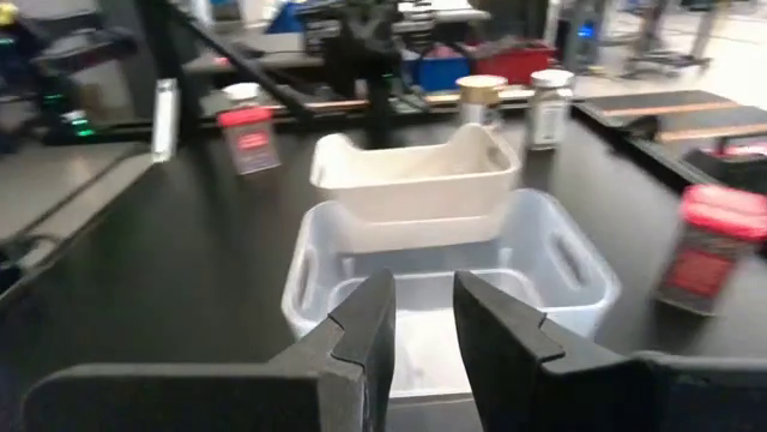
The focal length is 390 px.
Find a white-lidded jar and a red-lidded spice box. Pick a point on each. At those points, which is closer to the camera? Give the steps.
White-lidded jar: at (547, 107), depth ≈ 57.3 cm
Red-lidded spice box: at (723, 210), depth ≈ 27.6 cm
Comparison: 27.6 < 57.3
Answer: red-lidded spice box
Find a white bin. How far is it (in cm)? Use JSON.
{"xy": [539, 262], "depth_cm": 31.9}
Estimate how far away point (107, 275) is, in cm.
39.3
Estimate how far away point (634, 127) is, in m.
0.578
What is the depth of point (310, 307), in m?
0.285
